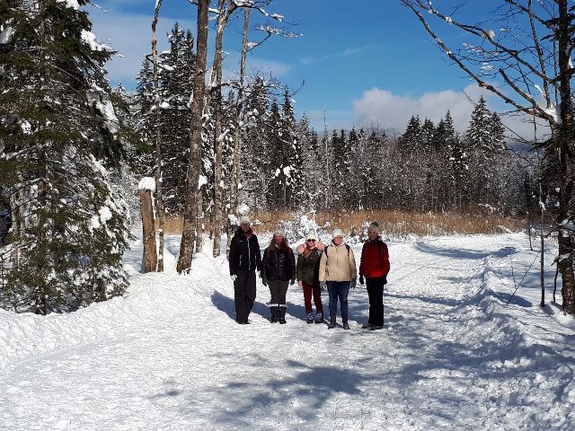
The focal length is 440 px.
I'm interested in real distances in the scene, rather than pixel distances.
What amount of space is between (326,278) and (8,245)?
606 cm

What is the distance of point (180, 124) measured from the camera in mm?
30266

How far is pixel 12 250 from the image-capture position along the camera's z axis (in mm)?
7914

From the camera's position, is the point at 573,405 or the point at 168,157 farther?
the point at 168,157

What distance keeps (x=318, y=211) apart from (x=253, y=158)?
2268cm

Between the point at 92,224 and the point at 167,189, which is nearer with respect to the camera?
the point at 92,224

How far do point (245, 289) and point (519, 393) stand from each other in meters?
5.74

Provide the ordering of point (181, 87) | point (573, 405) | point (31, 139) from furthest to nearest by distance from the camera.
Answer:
point (181, 87) → point (31, 139) → point (573, 405)

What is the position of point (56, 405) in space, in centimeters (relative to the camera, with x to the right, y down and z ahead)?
(-250, 205, 480)

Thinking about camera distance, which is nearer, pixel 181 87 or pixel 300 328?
pixel 300 328

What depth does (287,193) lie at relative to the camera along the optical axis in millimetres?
54031

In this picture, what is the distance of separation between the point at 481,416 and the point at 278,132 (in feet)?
149

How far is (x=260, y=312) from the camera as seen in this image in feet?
34.6

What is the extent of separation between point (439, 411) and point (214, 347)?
12.8ft

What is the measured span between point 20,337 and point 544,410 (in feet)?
22.8

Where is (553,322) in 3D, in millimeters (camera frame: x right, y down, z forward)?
(4579, 1845, 7629)

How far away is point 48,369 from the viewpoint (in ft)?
19.1

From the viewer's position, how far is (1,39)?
328 inches

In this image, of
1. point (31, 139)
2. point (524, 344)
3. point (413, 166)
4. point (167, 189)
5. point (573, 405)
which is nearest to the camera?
point (573, 405)

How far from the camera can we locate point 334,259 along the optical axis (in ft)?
30.2

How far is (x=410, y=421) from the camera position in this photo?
15.1ft

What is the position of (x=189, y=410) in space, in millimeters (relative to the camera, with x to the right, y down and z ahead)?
(-1075, 2136, 4852)

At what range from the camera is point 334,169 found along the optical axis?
73250mm
